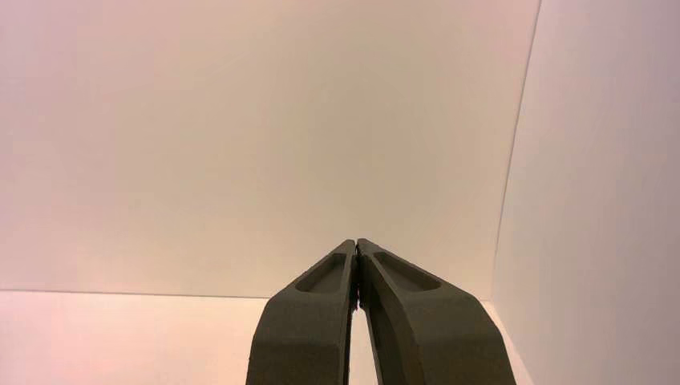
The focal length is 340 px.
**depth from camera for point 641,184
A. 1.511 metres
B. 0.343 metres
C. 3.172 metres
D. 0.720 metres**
B

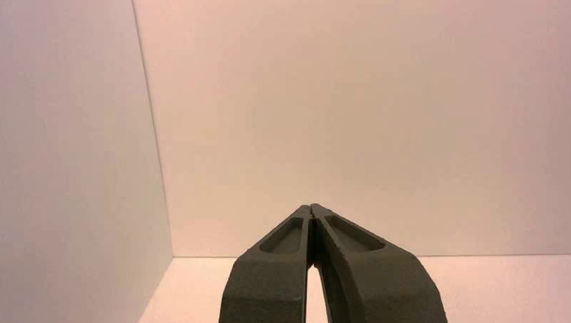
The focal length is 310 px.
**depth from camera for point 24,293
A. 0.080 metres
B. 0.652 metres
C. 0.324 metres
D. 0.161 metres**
C

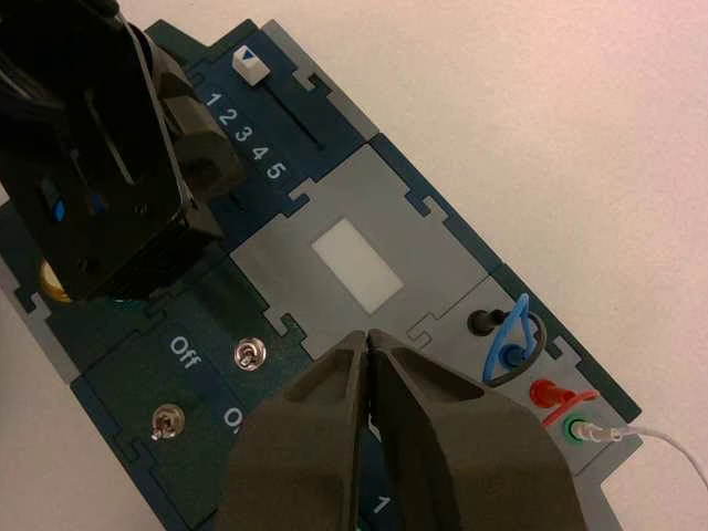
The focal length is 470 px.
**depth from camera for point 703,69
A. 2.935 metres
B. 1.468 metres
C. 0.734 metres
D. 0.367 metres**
D

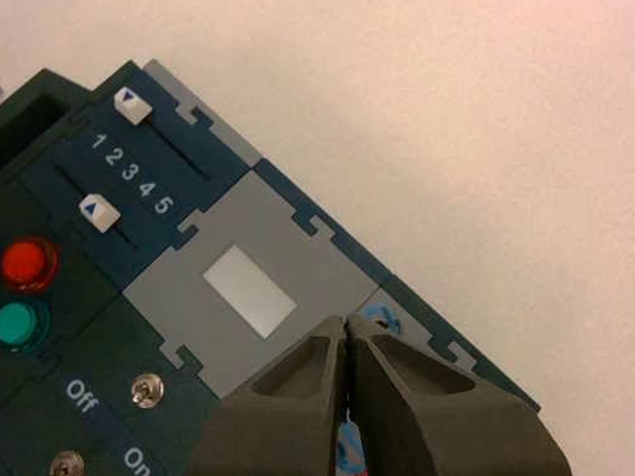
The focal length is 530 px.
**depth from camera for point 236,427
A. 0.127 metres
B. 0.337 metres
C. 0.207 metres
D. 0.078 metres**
D

